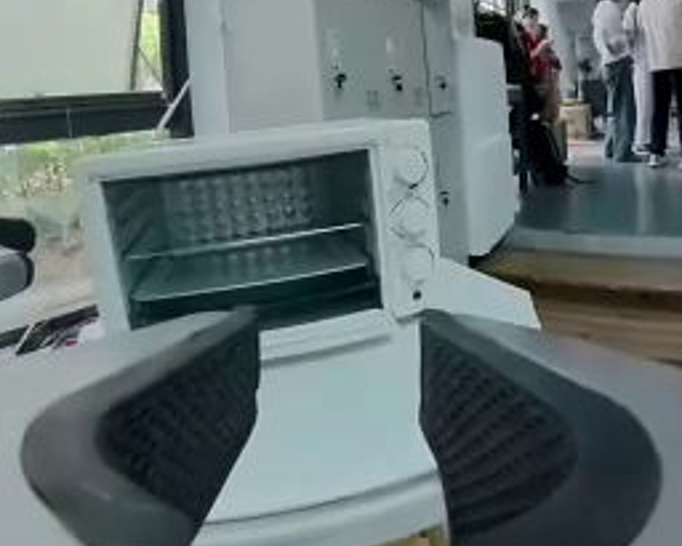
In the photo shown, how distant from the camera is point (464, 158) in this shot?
1.673 m

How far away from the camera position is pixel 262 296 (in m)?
0.558

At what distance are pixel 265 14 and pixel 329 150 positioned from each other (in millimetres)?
804

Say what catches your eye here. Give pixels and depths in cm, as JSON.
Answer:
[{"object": "oven", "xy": [267, 225], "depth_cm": 71.4}]

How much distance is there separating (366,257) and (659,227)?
200.2 cm

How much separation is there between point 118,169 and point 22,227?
0.192 m

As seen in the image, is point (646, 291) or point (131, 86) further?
point (646, 291)

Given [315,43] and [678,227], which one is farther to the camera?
[678,227]

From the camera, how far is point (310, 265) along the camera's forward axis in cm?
54.7

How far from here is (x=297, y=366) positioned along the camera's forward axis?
501 millimetres

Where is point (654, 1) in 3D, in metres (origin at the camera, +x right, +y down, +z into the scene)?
(2.509, -1.849, 2.161)

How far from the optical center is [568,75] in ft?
13.768

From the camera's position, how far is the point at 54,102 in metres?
1.005

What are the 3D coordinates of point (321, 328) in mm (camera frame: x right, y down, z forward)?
(-24, 70, 525)

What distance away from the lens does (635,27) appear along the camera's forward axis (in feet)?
8.026

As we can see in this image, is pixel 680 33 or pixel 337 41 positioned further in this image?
pixel 680 33

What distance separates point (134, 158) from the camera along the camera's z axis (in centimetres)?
39.7

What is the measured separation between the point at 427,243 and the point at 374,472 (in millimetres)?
273
